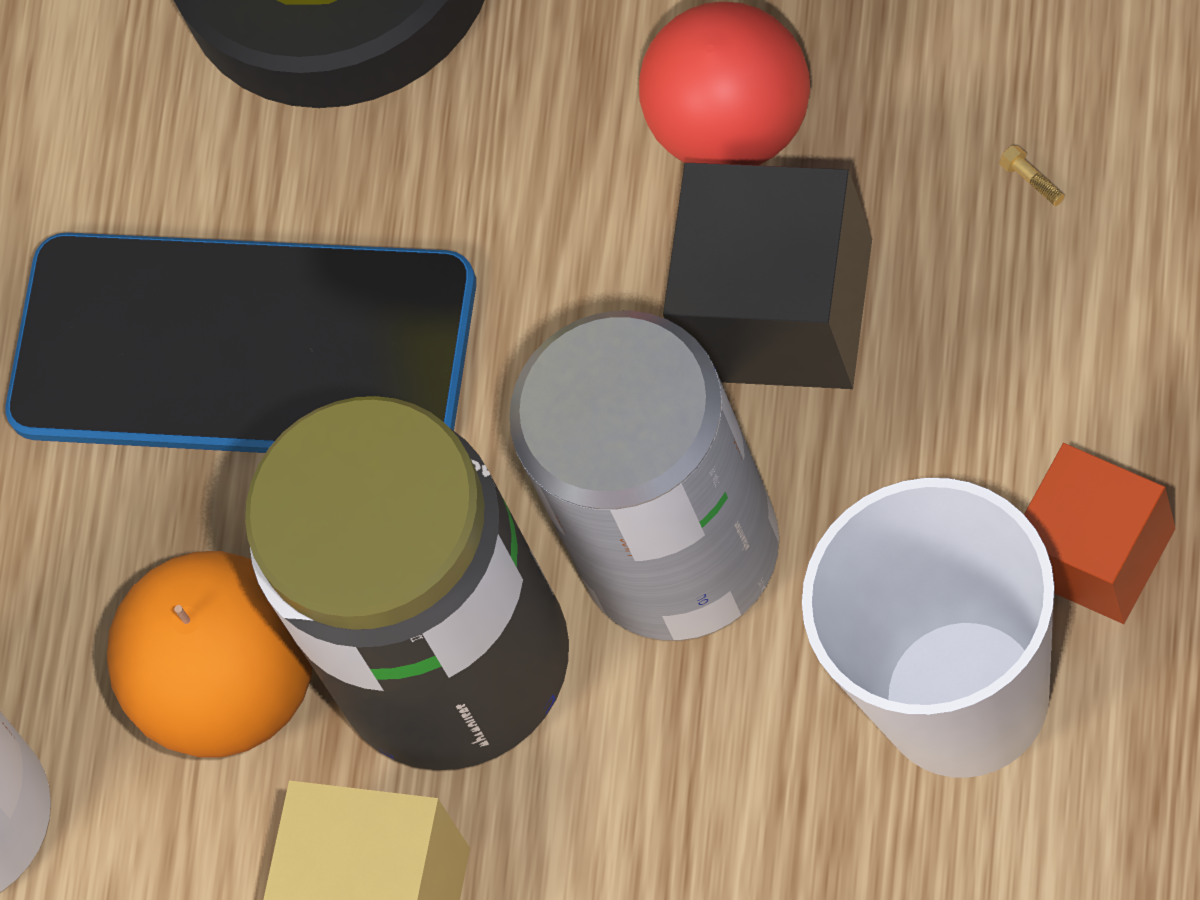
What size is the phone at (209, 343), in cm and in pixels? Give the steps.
True span ≈ 15.5 cm
Endpoints: (19, 335), (465, 356)
Span in the image = sqrt((465 - 19)^2 + (356 - 335)^2) = 446 px
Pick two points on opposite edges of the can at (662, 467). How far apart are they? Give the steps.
True span ≈ 6.5 cm
Endpoints: (553, 522), (740, 429)
Span in the image = sqrt((740 - 553)^2 + (522 - 429)^2) = 209 px
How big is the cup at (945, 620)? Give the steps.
True span ≈ 7.6 cm
Endpoints: (856, 703), (1038, 536)
Span in the image = sqrt((1038 - 856)^2 + (703 - 536)^2) = 247 px
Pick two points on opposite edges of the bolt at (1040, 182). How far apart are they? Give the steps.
True span ≈ 2.5 cm
Endpoints: (1005, 152), (1061, 200)
Span in the image = sqrt((1061 - 1005)^2 + (200 - 152)^2) = 74 px
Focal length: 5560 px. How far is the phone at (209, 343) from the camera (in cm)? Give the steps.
Distance = focal length * true span / span in the image = 5560 * 15.5 / 446 = 193.2 cm
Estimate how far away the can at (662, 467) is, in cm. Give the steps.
Distance = focal length * true span / span in the image = 5560 * 6.5 / 209 = 172.9 cm
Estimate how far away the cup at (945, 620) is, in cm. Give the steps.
Distance = focal length * true span / span in the image = 5560 * 7.6 / 247 = 171.1 cm
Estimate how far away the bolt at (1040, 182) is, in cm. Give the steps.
Distance = focal length * true span / span in the image = 5560 * 2.5 / 74 = 187.8 cm
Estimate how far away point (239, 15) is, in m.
1.877
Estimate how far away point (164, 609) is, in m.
1.768
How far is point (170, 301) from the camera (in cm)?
187.0
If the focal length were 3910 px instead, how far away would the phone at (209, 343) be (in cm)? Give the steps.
Distance = focal length * true span / span in the image = 3910 * 15.5 / 446 = 135.9 cm
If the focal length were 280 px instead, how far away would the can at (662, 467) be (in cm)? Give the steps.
Distance = focal length * true span / span in the image = 280 * 6.5 / 209 = 8.7 cm
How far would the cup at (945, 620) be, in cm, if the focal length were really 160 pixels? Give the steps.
Distance = focal length * true span / span in the image = 160 * 7.6 / 247 = 4.9 cm
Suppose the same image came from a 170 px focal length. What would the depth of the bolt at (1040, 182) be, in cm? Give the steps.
Distance = focal length * true span / span in the image = 170 * 2.5 / 74 = 5.7 cm
